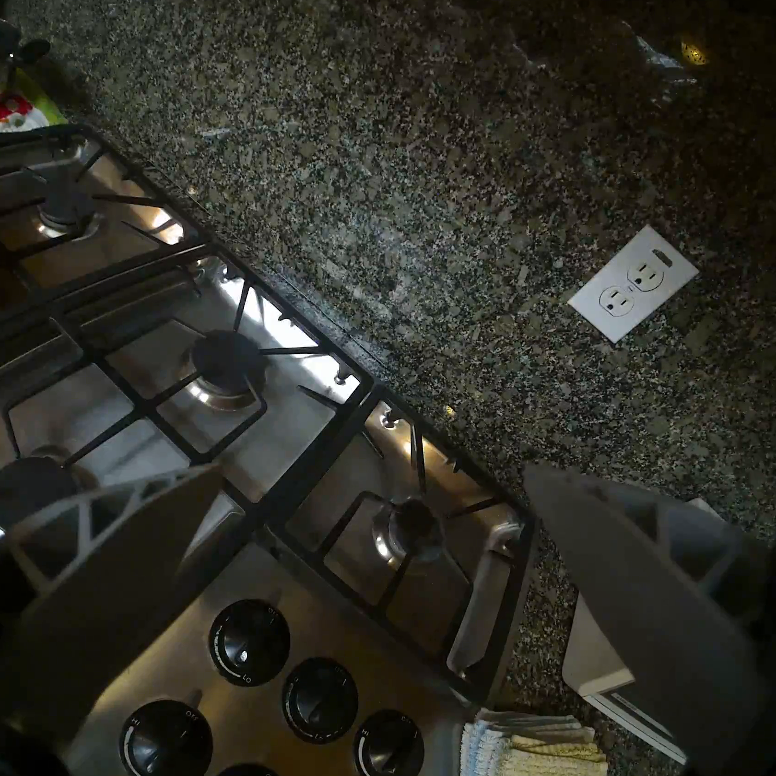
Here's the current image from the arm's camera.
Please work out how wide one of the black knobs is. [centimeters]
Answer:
6.6
